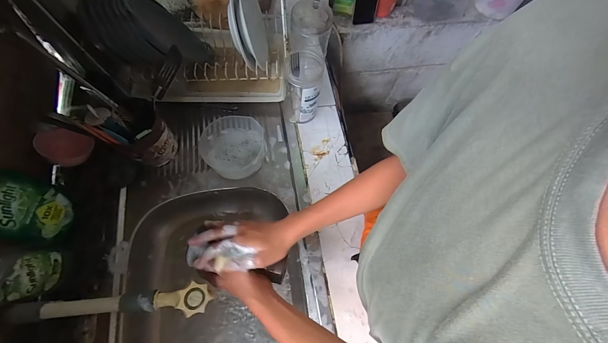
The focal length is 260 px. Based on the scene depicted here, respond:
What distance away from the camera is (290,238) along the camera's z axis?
420 mm

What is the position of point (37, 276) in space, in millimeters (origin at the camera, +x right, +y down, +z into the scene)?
(-451, 177, 438)

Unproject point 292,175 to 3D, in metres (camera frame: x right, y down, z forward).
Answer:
(-0.027, 0.009, 0.644)

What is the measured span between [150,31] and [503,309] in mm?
689

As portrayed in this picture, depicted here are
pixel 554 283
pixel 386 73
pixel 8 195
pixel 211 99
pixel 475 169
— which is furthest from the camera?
pixel 386 73

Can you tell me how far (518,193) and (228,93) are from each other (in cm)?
68.0

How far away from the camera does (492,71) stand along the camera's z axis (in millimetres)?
181

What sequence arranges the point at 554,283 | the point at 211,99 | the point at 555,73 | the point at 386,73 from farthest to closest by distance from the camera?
the point at 386,73 > the point at 211,99 > the point at 555,73 > the point at 554,283

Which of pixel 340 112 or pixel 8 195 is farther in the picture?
pixel 340 112

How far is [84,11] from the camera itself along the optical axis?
496 millimetres

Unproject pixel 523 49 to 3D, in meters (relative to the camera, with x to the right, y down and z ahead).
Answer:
(0.138, -0.076, 0.162)

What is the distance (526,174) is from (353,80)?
1.028m

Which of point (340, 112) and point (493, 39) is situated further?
point (340, 112)

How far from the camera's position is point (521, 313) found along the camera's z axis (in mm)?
141

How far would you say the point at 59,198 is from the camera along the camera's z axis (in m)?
0.537

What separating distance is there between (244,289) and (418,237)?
27.9 centimetres

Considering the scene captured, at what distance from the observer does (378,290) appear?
293 mm

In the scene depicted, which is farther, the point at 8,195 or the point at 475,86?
the point at 8,195

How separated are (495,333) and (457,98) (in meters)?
0.169

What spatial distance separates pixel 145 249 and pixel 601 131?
76.3cm

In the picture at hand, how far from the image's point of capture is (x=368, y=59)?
39.79 inches

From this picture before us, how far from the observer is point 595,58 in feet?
0.453

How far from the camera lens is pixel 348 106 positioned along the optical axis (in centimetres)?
124.4
